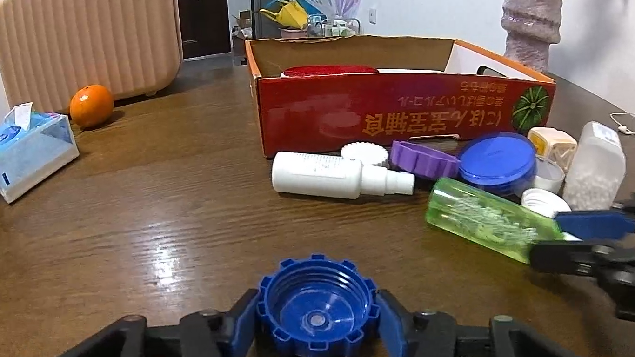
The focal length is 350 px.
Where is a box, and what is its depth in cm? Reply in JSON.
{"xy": [433, 87], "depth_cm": 28.0}
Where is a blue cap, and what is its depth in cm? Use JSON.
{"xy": [317, 307], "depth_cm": 14.9}
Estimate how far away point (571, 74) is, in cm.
66.8
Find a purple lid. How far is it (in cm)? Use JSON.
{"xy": [426, 162], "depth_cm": 23.7}
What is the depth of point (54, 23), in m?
0.331
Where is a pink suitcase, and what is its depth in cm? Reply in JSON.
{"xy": [100, 20], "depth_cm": 36.0}
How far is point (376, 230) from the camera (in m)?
0.219
